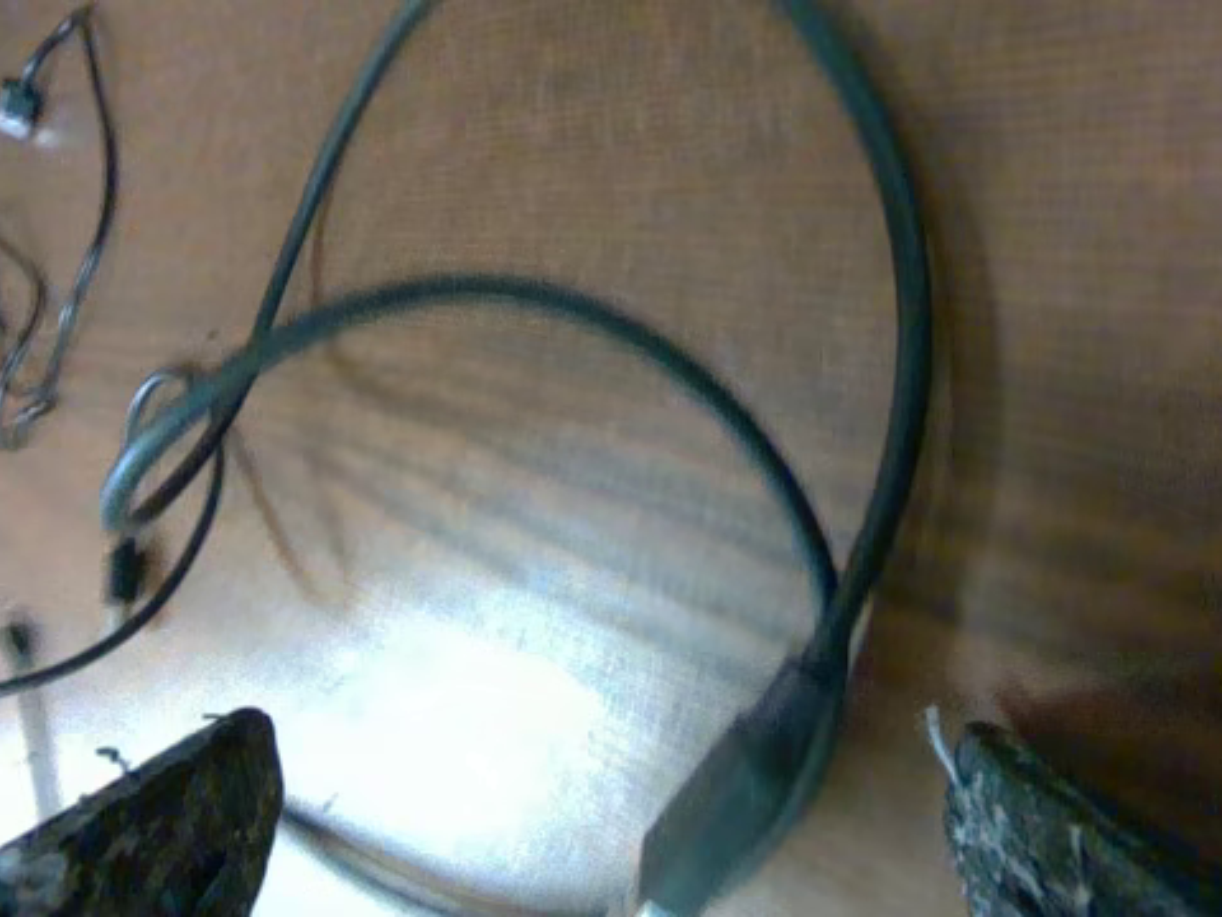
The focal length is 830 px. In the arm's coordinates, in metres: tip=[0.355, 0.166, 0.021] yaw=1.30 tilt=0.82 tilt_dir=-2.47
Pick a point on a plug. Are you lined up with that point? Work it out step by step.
Plug: at (739, 803)
Where the gripper would land, going straight down: (756, 704)
Error right in the picture ≈ -0.002 m
Error up in the picture ≈ -0.014 m
Picture right, in the arm's axes = (cos(yaw), sin(yaw)) = (cos(1.30), sin(1.30)) = (0.267, 0.964)
Picture up, in the arm's axes = (-sin(yaw), cos(yaw)) = (-0.964, 0.267)
Move = error right × picture right + error up × picture up = -0.002 × (0.267, 0.964) + (-0.014) × (-0.964, 0.267) = (0.013, -0.006) m
New position = tip + move = (0.355, 0.166) + (0.013, -0.006) = (0.368, 0.160) m
Length of the move = √(0.013² + (-0.006)²) = 0.014 m
Lined up (within 0.02 m)? 0.014 < 0.02, so yes
